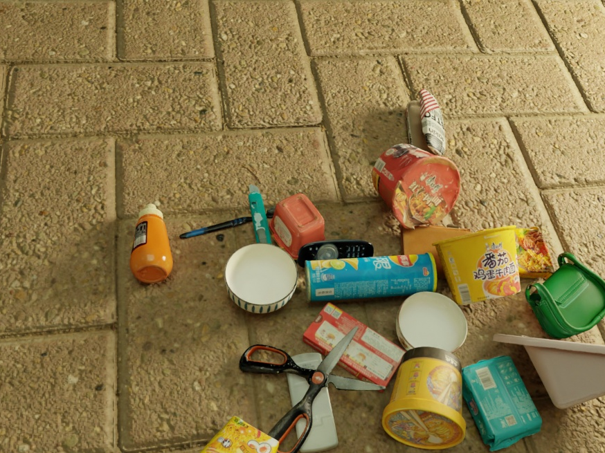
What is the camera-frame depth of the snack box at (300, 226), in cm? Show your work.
Opposite edges: (291, 195), (322, 240)
Physical size across the view ≈ 9.3 cm
Size in the image = √((322 − 291)² + (240 − 195)²) = 55 px
Focal length ≈ 640 px
Distance from the camera = focal length × physical size / size in the image = 640 × 9.3 / 55 = 108.2 cm
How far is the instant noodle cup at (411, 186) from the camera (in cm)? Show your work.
Opposite edges: (373, 184), (460, 184)
Physical size across the view ≈ 15.5 cm
Size in the image = 460 − 373 = 87 px
Distance from the camera = focal length × physical size / size in the image = 640 × 15.5 / 87 = 114.0 cm
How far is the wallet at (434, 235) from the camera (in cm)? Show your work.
Opposite edges: (401, 232), (470, 232)
Physical size across the view ≈ 12.2 cm
Size in the image = 470 − 401 = 69 px
Distance from the camera = focal length × physical size / size in the image = 640 × 12.2 / 69 = 113.2 cm
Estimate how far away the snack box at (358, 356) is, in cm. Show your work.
Opposite edges: (313, 320), (395, 372)
Physical size across the view ≈ 15.3 cm
Size in the image = √((395 − 313)² + (372 − 320)²) = 97 px
Distance from the camera = focal length × physical size / size in the image = 640 × 15.3 / 97 = 100.9 cm
